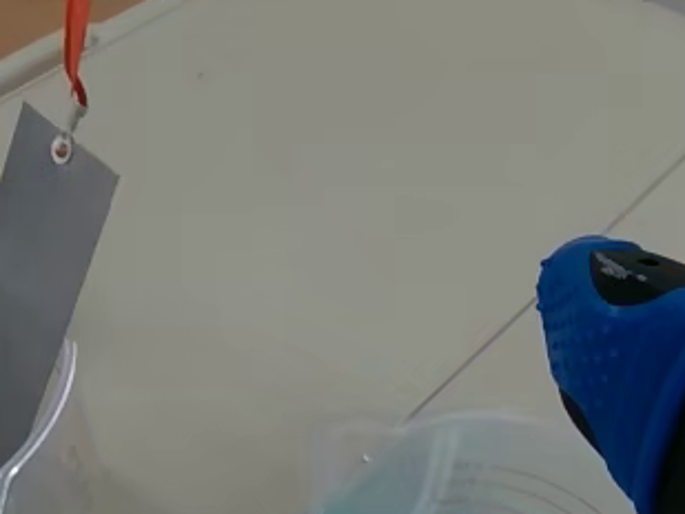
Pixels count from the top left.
lens-to-spot at (555,27) distance = 45 centimeters
range to the spot at (466,364) = 32 centimeters
farther from viewpoint the spot at (324,448) vs the spot at (260,280) = The spot at (260,280)
camera proximity the spot at (666,114) vs the spot at (233,408) = The spot at (233,408)
estimated depth of the spot at (189,446) = 30 centimeters
